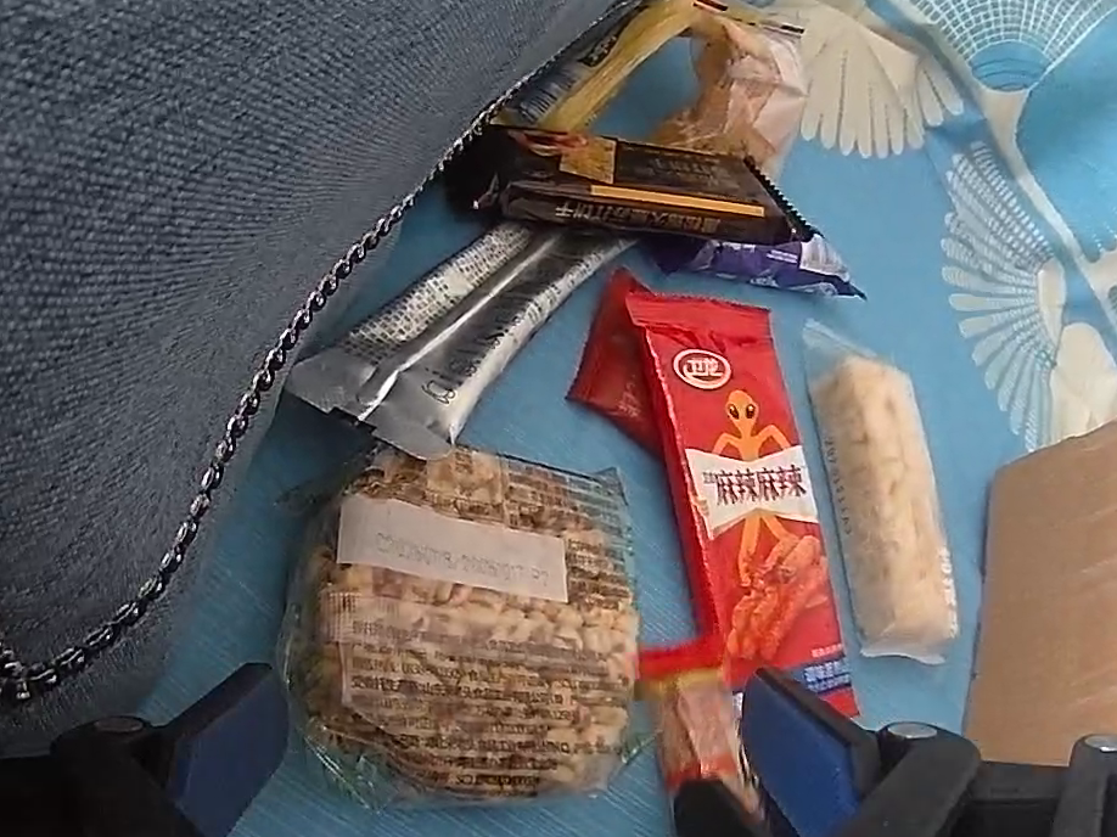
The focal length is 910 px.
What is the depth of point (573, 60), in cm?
30.6
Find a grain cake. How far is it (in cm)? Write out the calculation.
Location: (458, 624)
Opposite edges: (459, 798), (463, 446)
Apparent size = sqrt((463 - 459)^2 + (798 - 446)^2) = 352 px
Actual size: about 7.8 cm
Depth = focal length * actual size / apparent size = 910 * 7.8 / 352 = 20.2 cm
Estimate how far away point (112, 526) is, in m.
0.10
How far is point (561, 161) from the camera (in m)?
0.29
